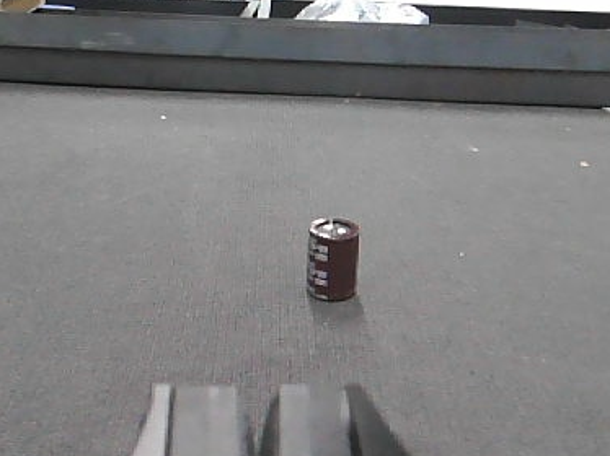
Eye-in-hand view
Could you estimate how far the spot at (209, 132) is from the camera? 760 mm, roughly.
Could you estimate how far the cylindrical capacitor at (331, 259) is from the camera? 460 mm, roughly.
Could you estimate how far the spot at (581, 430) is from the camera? 374 mm, roughly.
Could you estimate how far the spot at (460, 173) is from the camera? 688 mm, roughly.
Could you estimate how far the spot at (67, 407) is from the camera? 364 mm, roughly.
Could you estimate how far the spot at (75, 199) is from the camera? 592 mm, roughly.
